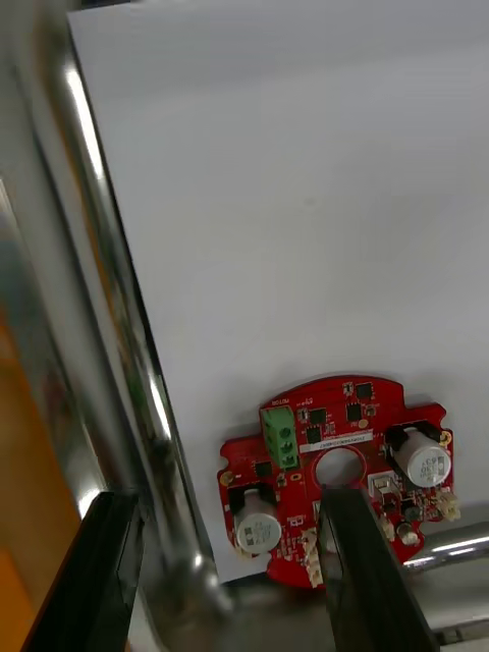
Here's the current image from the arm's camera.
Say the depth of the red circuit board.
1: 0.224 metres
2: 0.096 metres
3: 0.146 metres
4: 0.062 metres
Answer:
3
